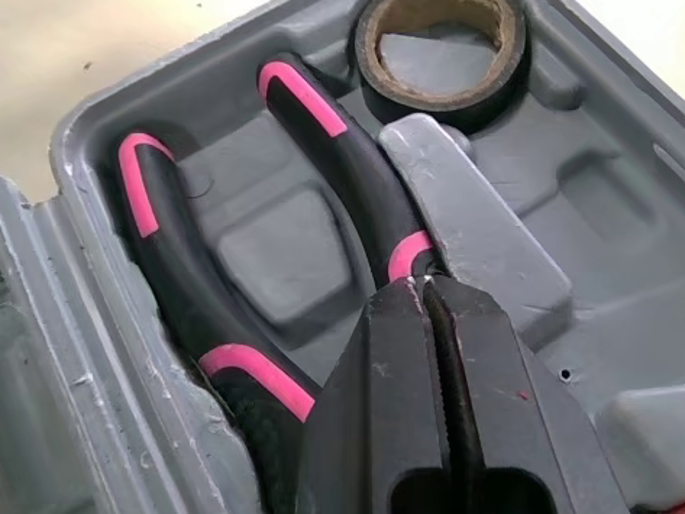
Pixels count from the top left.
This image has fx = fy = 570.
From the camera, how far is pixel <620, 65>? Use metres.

That's 0.119 metres.

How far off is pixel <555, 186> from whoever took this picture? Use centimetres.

The depth is 12.2 centimetres.

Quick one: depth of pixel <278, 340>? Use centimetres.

Its depth is about 12.0 centimetres.

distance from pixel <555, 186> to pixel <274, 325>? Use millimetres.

That's roughly 68 millimetres.

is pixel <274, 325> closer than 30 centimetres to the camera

yes

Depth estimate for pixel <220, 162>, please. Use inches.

Maybe 5.5 inches.

